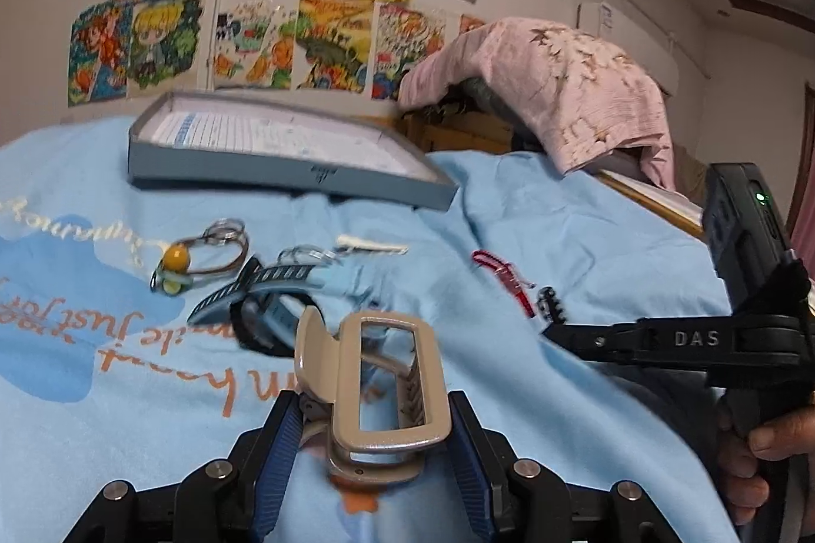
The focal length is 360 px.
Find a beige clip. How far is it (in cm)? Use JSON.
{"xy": [326, 361], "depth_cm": 12.0}
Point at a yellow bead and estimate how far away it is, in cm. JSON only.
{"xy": [176, 257], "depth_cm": 19.7}
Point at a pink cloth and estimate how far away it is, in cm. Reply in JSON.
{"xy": [572, 85], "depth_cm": 48.6}
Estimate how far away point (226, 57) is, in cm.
89.5
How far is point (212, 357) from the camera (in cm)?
14.6
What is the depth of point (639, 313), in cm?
23.5
